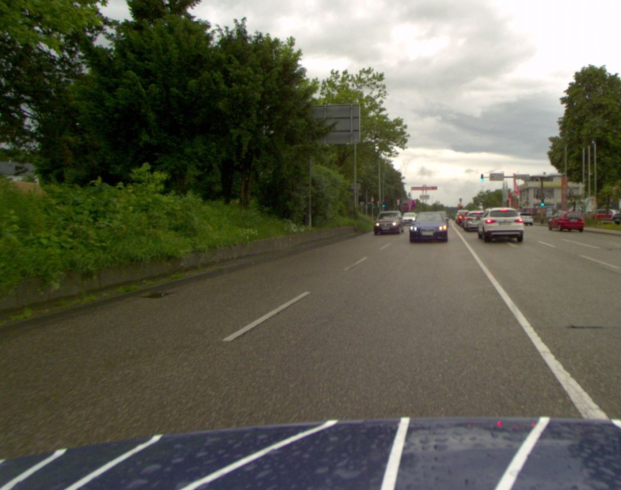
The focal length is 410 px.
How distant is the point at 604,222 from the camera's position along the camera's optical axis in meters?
30.8

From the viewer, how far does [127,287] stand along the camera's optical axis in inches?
378

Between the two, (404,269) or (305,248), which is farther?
(305,248)

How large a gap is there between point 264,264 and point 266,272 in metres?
2.09

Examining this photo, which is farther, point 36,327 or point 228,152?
point 228,152

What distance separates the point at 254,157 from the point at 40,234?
415 inches

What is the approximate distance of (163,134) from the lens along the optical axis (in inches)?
658

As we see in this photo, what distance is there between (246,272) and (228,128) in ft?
21.7

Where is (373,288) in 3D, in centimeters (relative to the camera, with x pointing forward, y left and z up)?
(897, -142, -94)

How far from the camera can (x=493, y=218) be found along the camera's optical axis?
55.5 feet

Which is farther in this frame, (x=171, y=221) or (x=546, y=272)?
(x=171, y=221)

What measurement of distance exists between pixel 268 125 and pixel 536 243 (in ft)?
41.5

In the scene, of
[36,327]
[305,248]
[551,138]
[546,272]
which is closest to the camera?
[36,327]

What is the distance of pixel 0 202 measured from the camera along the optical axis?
328 inches

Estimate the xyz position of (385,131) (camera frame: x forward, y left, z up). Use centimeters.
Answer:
(3172, -607, 895)

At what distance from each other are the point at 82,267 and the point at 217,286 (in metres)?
2.75

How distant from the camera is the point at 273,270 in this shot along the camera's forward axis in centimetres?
1261

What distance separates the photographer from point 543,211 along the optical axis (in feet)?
139

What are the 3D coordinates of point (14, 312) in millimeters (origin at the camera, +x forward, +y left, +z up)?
(7521, 4256, -962)

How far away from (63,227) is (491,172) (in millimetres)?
43100

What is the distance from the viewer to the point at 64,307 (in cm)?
827

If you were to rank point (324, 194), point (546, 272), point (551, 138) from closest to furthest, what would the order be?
point (546, 272) < point (324, 194) < point (551, 138)

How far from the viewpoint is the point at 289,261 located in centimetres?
1450
